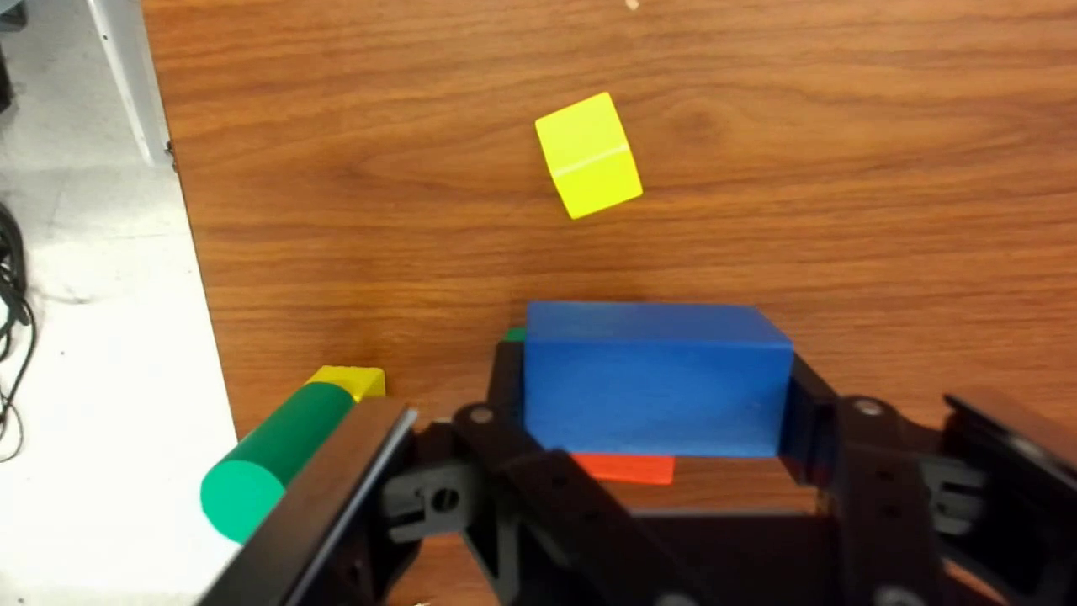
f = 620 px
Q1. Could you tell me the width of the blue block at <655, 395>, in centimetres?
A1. About 3.8 cm across.

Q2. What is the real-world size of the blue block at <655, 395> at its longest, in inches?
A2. Probably 2.4 in.

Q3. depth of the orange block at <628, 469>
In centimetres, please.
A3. Roughly 22.4 cm from the viewpoint.

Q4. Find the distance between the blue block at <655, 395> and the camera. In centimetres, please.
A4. 14.4 cm, roughly.

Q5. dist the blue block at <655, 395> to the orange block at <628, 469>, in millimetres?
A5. ~88 mm

